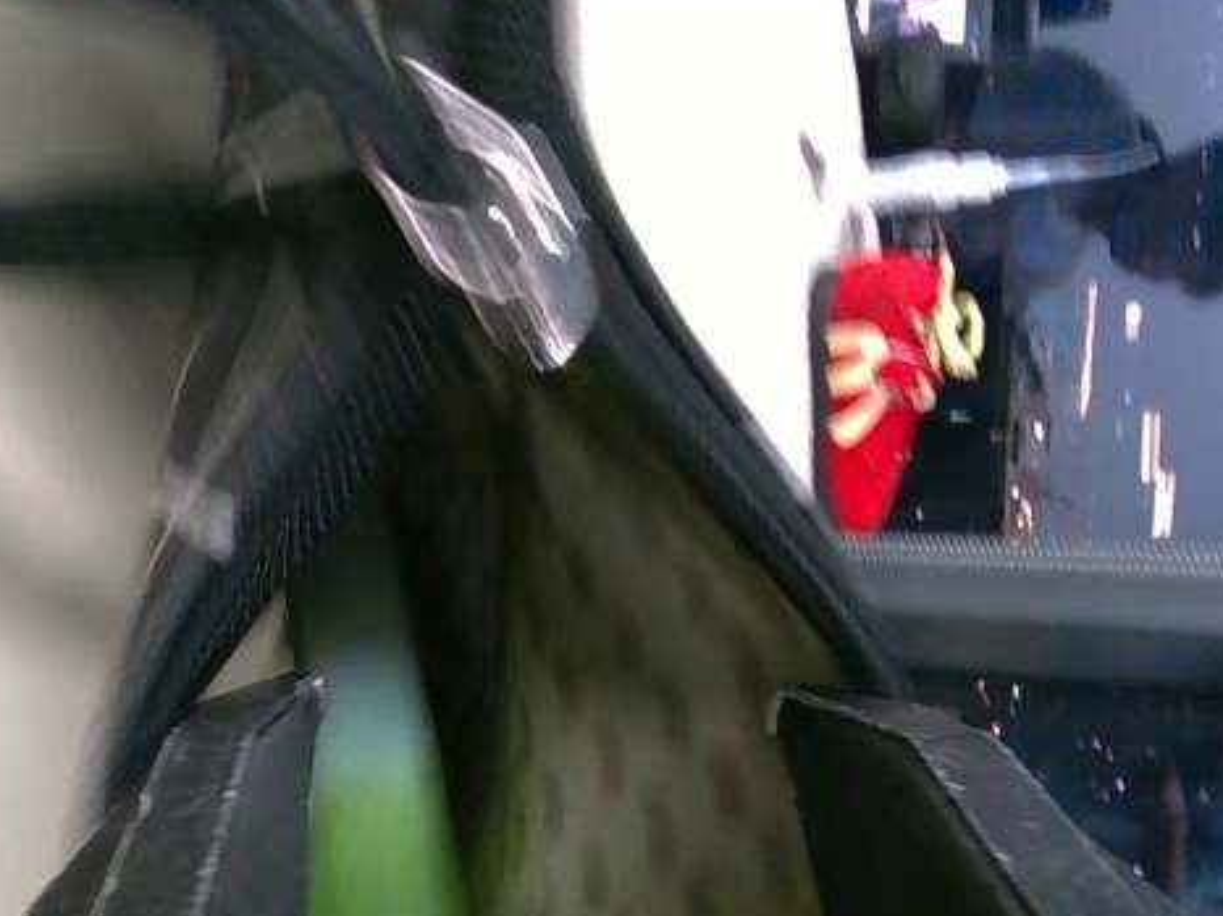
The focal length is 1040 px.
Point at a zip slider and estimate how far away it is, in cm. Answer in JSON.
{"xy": [510, 245], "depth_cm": 9.1}
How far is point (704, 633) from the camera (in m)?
0.115
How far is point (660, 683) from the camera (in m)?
0.121
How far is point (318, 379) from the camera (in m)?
0.098
